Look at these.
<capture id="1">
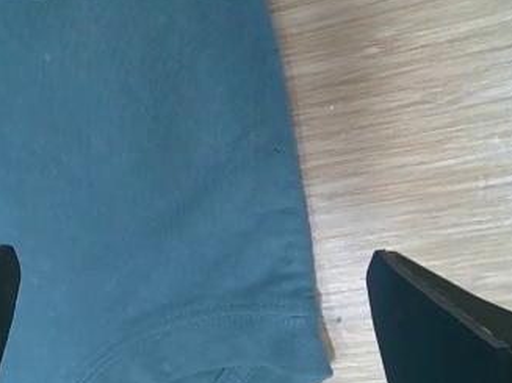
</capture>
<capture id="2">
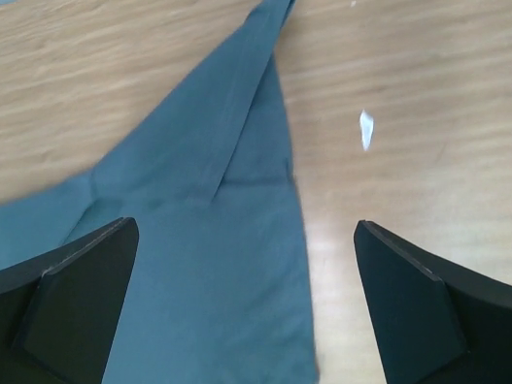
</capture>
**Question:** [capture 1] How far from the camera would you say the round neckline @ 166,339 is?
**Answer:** Approximately 26.3 cm.

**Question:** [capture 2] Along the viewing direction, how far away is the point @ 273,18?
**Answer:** Approximately 30.2 cm.

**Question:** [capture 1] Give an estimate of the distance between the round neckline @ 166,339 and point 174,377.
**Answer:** Approximately 1.9 cm.

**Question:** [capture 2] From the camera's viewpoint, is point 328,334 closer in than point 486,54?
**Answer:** No.

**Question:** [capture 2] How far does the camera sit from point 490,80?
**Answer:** Approximately 28.3 cm.

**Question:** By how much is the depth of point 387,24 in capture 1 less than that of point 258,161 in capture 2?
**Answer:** 11.9 cm.

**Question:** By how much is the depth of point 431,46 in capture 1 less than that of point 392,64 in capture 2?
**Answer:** 8.8 cm.

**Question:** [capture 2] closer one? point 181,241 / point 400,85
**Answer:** Point 400,85.

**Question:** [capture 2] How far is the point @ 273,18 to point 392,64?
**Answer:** Approximately 10.1 cm.

